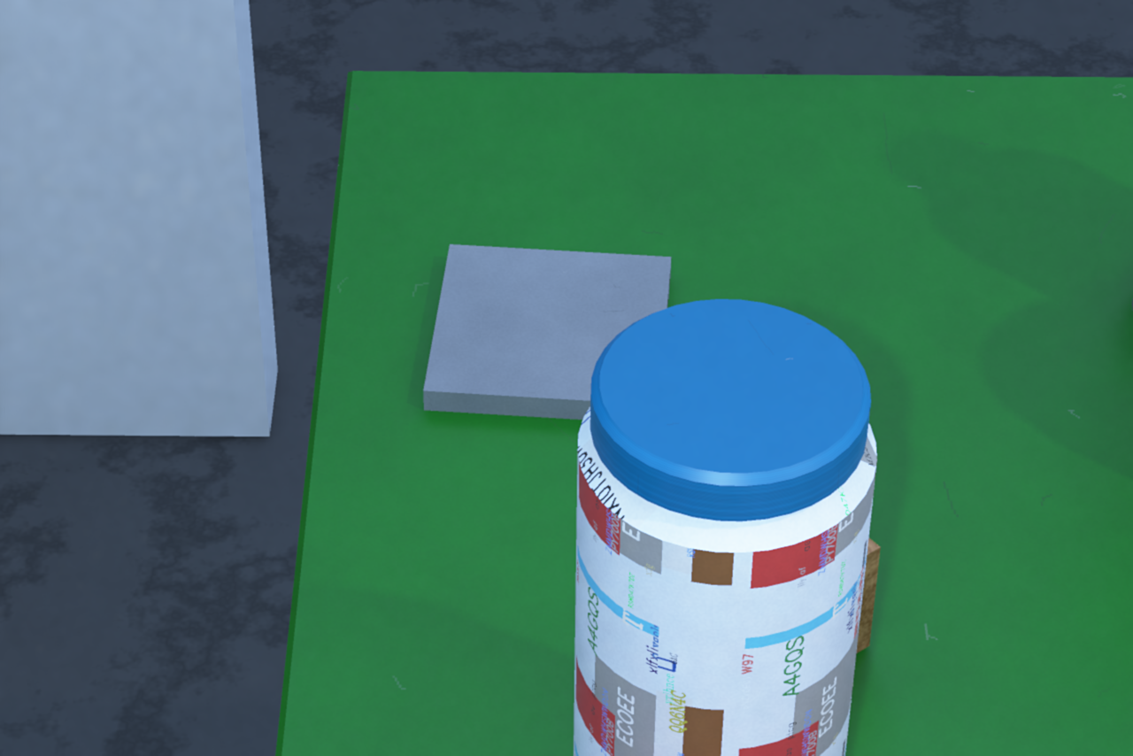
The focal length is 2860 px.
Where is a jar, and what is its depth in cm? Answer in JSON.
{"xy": [720, 536], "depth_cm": 64.6}
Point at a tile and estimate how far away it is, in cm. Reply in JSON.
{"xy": [533, 327], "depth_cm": 89.7}
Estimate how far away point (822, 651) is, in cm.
68.0
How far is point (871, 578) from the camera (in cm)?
78.5
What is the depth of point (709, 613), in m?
0.659
